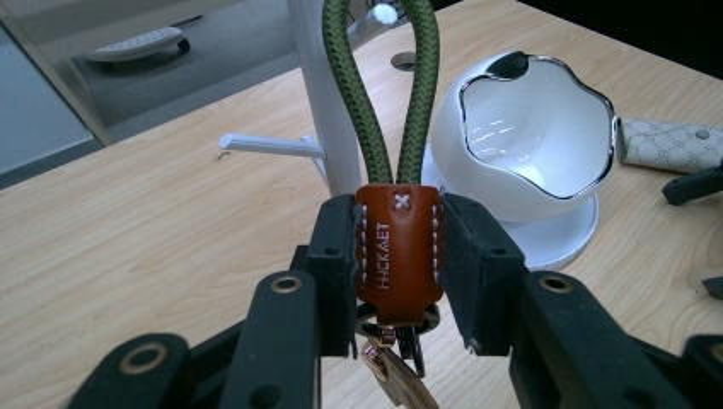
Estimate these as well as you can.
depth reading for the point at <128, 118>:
1422 millimeters
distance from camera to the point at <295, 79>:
477 millimeters
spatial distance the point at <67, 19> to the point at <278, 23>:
922 millimeters
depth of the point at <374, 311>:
104 millimeters
